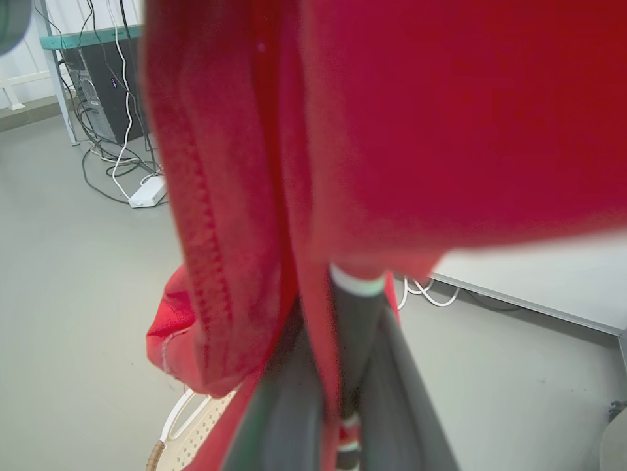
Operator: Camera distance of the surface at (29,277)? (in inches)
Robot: I'd estimate 36.3 inches.
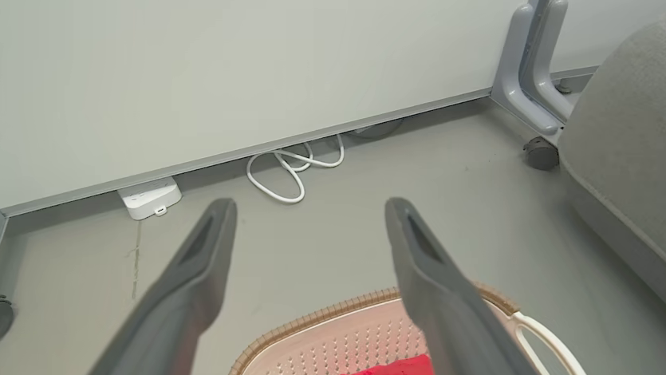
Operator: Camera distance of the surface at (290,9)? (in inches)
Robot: I'd estimate 21.3 inches.
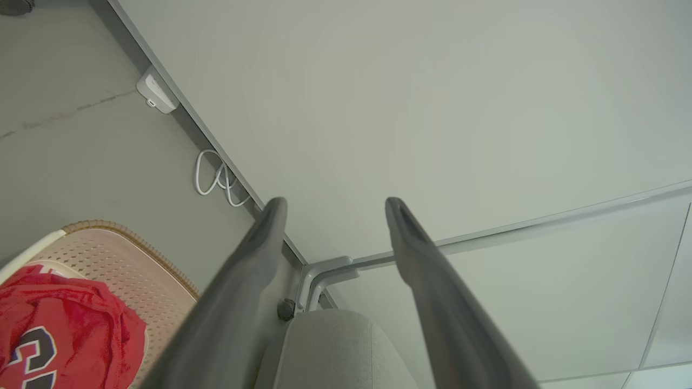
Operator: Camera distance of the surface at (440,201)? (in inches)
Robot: I'd estimate 29.7 inches.
